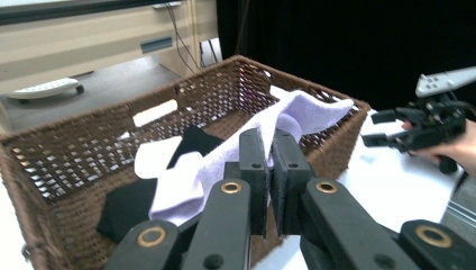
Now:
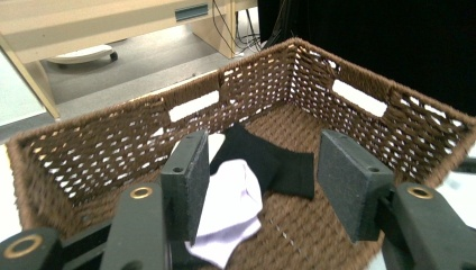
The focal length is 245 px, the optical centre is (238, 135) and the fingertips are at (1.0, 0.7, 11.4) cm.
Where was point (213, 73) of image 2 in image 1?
[169, 84]
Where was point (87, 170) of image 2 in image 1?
[60, 170]
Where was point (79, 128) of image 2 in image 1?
[54, 131]
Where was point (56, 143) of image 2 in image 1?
[34, 144]
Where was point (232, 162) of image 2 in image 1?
[188, 154]
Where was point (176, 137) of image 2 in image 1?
[141, 140]
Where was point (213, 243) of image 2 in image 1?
[174, 218]
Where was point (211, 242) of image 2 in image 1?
[172, 217]
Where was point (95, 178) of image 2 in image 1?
[67, 178]
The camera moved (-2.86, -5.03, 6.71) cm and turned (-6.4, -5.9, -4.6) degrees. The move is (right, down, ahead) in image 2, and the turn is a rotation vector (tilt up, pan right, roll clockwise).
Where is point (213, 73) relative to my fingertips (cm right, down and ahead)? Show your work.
Same point in image 1: (169, 84)
Lens distortion: small
Corrected for the turn = (169, 84) rotated by (6.4, 5.9, 4.6) degrees = (199, 52)
Disparity in y = 52 - 73 = -21 px
Pixels from centre = 52 - 135 = -83 px
Depth = (focal length · move down - pixels from centre · move ahead) / disparity = (245 · (-5.03) - (-83) · 6.71) / (-21) = (-1232.35 - (-556.93)) / (-21) = -675.42 / (-21) = 32.2 cm
Right of the camera = (x - centre x) · depth / focal length = (213 - 238) · 32.2 / 245 = -3.3 cm
Down from the camera = (y - centre y) · depth / focal length = (73 - 135) · 32.2 / 245 = -8.1 cm
Offset = (right, down, depth) - fingertips = (-3.3, -8.1, 32.2) - (1.0, 0.7, 11.4) = (-4.3, -8.8, 20.8) cm
Between the fingers? no
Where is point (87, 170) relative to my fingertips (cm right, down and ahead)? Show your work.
Same point in image 1: (60, 170)
Lens distortion: small
Corrected for the turn = (60, 170) rotated by (6.4, 5.9, 4.6) degrees = (96, 129)
Disparity in y = 129 - 170 = -41 px
Pixels from centre = 129 - 135 = -6 px
Depth = (focal length · move down - pixels from centre · move ahead) / disparity = (245 · (-5.03) - (-6) · 6.71) / (-41) = (-1232.35 - (-40.26)) / (-41) = -1192.09 / (-41) = 29.1 cm
Right of the camera ≈ -18.2 cm
Down from the camera ≈ 4.2 cm
Offset = (right, down, depth) - fingertips = (-18.2, 4.2, 29.1) - (1.0, 0.7, 11.4) = (-19.2, 3.5, 17.7) cm
Between the fingers? no
